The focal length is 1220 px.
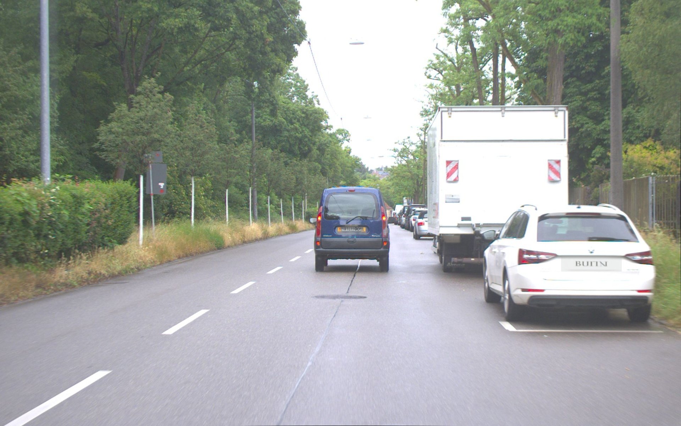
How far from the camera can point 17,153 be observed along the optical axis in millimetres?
41089

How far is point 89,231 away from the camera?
24.5 m

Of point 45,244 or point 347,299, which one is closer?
point 347,299

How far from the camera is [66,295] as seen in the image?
21.0 metres

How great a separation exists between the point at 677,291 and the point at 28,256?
1106cm

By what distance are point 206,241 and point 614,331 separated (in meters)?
24.6

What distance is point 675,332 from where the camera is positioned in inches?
547

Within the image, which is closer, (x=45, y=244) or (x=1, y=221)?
(x=1, y=221)

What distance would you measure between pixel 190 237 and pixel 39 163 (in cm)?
865

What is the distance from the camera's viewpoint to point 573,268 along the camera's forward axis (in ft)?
47.0

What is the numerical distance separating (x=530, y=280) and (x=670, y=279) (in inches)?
139

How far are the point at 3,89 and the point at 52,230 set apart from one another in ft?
76.9

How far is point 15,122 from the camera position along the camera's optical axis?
4243cm

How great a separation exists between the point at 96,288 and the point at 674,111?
72.3 feet

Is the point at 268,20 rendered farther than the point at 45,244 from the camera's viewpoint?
Yes

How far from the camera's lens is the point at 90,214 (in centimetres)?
2437

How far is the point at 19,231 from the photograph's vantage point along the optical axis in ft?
66.8

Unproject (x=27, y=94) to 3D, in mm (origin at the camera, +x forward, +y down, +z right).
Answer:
(42392, -3966, -10825)

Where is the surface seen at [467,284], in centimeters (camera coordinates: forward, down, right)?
(2195, 137, 234)

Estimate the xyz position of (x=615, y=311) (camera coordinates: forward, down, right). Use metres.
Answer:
(14.38, 1.21, 3.29)

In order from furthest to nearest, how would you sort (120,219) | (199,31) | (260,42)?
(260,42) > (199,31) > (120,219)

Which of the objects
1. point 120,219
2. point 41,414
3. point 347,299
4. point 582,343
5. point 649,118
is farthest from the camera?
point 649,118

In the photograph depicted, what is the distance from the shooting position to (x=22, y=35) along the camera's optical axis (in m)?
51.4
